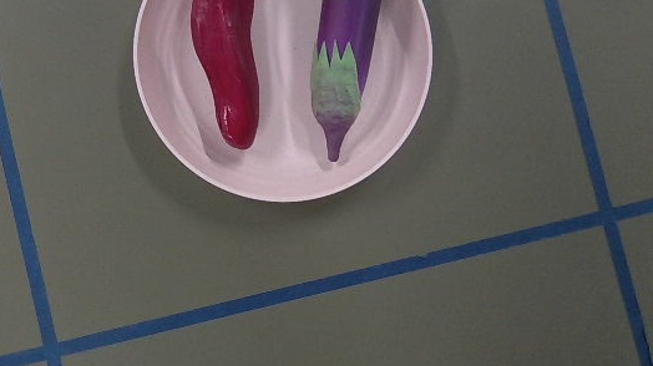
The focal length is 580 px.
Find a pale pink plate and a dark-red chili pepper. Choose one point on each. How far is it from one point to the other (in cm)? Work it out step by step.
Pale pink plate: pixel (285, 167), depth ≈ 40.3 cm
Dark-red chili pepper: pixel (222, 10), depth ≈ 37.0 cm
Gap in the image plane ≈ 11.0 cm
Depth gap = 40.3 - 37.0 = 3.3 cm
Straight-line distance = √(gap in the image plane² + depth gap²) = √(11.0² + 3.3²) = 11.5 cm
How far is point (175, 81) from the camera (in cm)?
40.6
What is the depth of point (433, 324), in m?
0.405
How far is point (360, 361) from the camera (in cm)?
40.4
